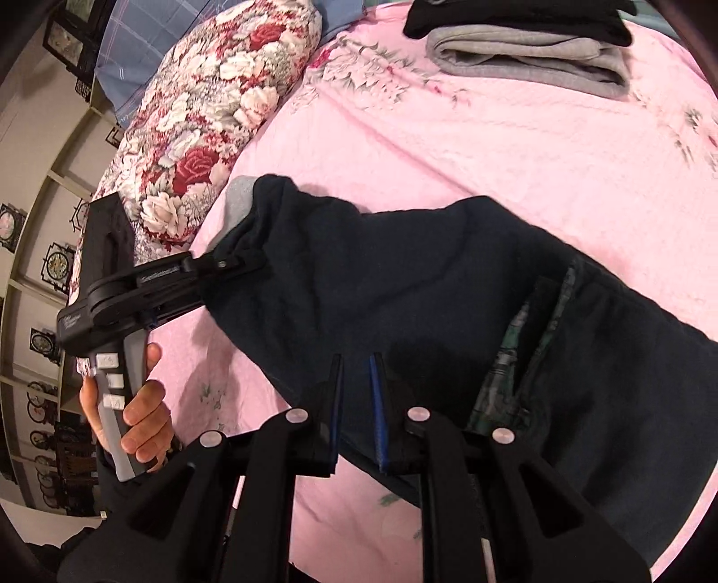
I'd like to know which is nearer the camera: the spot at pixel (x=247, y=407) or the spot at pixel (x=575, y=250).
The spot at pixel (x=575, y=250).
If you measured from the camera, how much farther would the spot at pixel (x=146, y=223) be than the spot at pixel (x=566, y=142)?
13.4cm.
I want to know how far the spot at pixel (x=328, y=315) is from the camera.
17.9cm.
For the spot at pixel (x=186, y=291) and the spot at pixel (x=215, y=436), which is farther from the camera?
The spot at pixel (x=186, y=291).
